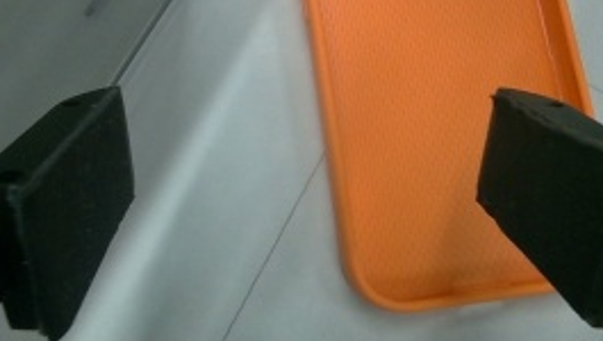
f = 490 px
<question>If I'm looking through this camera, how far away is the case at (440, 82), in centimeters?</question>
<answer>15 cm</answer>
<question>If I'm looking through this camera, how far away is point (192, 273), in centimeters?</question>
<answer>13 cm</answer>
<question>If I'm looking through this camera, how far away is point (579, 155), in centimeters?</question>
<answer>8 cm</answer>
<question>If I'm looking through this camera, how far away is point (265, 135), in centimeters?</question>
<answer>14 cm</answer>
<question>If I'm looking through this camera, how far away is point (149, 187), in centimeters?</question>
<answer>14 cm</answer>
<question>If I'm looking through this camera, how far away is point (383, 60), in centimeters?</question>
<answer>15 cm</answer>
